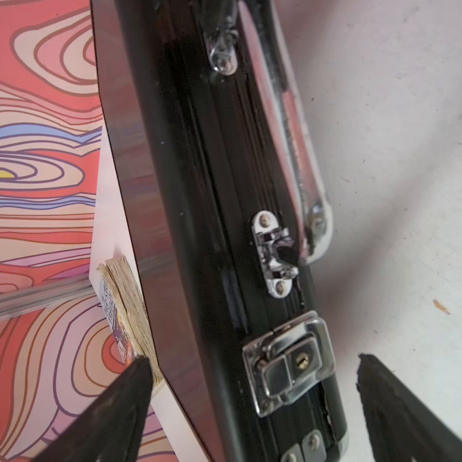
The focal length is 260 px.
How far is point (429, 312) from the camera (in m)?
0.152
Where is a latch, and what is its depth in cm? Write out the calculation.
Pixel: (288, 358)
Endpoints: (250, 383), (330, 341)
Size in pixels = sqrt((330 - 250)^2 + (383 - 341)^2) = 90 px
Physical size ≈ 3.5 cm
Depth = focal length * physical size / size in pixels = 260 * 3.5 / 90 = 10.1 cm
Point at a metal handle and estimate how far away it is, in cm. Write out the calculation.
Pixel: (265, 45)
Endpoints: (271, 132), (306, 124)
Size in pixels = sqrt((306 - 271)^2 + (132 - 124)^2) = 36 px
Physical size ≈ 1.0 cm
Depth = focal length * physical size / size in pixels = 260 * 1.0 / 36 = 7.2 cm
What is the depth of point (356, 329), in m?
0.184
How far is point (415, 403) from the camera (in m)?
0.069
